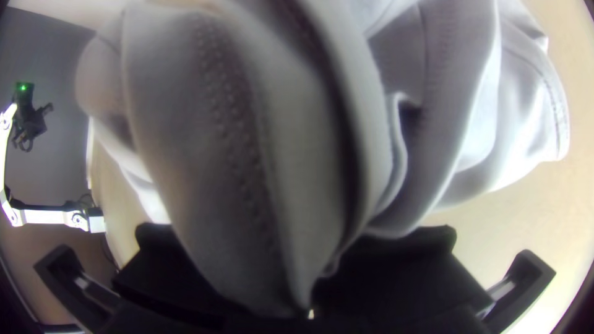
- camera to the spot at (127, 199) distance pls
Options: 531 mm | 275 mm
- 275 mm
- Would you say the spot at (130, 232) lies more than 670 mm from where the camera is?
Options: Yes | No
- No
- How far is it from the spot at (127, 199) over to the spot at (130, 232)?
Options: 34 mm | 230 mm | 64 mm | 122 mm
- 64 mm
